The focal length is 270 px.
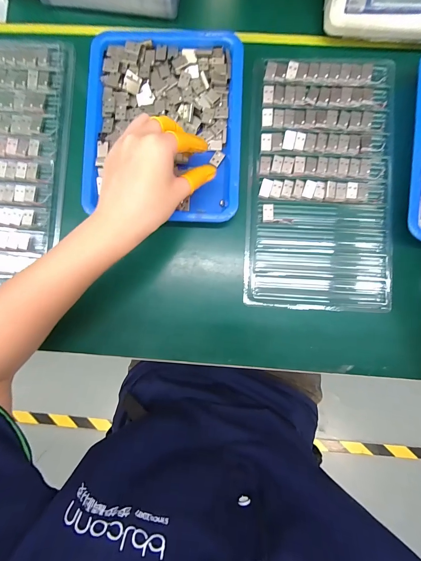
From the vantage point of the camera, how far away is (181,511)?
0.215 m

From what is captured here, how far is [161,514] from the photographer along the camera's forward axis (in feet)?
0.688

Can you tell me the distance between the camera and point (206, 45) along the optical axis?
0.305m

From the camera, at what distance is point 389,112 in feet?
1.013

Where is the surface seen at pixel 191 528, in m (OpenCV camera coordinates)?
(-0.015, 0.190, 0.204)

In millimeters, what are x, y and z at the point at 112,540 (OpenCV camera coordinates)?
(-68, 180, 184)

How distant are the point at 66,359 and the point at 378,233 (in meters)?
0.674

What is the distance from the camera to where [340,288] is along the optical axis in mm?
306

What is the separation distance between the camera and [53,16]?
33.1 centimetres

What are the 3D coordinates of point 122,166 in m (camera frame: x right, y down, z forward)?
(-0.074, -0.095, 0.223)

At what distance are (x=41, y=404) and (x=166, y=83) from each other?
2.160ft

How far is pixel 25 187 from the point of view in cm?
31.6

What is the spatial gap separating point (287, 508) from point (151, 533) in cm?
11.1

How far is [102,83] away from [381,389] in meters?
1.160

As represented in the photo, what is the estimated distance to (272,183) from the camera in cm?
30.6

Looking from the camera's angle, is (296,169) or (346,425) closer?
(296,169)

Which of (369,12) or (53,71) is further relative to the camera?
(53,71)

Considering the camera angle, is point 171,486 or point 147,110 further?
point 147,110

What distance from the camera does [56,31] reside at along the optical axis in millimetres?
325

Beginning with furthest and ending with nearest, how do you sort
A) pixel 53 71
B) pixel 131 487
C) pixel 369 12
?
pixel 53 71
pixel 369 12
pixel 131 487

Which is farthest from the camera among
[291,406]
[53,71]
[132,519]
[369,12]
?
[291,406]

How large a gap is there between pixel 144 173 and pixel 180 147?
5.3 cm

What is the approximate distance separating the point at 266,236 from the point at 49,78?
0.324 metres
